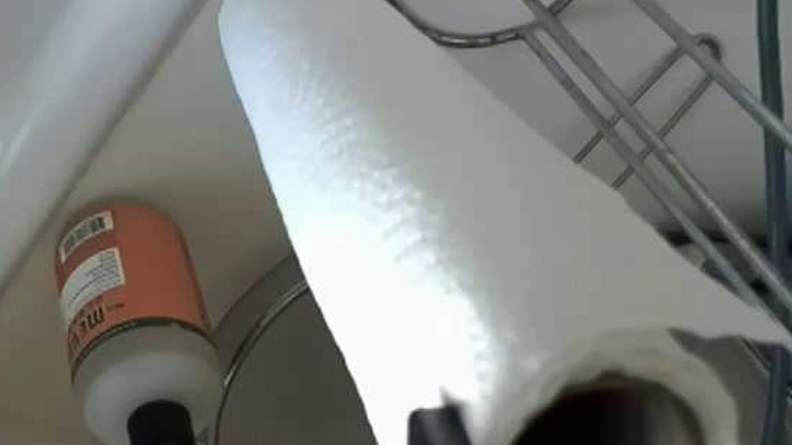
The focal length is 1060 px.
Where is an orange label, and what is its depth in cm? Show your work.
Location: (120, 260)
Opposite edges: (59, 298), (189, 260)
Apparent size = √((189 − 59)² + (298 − 260)²) = 135 px
True size ≈ 6.2 cm
Depth = focal length × true size ÷ apparent size = 1060 × 6.2 ÷ 135 = 48.7 cm
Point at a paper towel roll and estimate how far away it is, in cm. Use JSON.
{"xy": [506, 293], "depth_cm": 15.9}
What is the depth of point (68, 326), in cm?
47.4
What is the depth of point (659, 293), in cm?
16.0
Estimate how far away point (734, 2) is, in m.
0.537
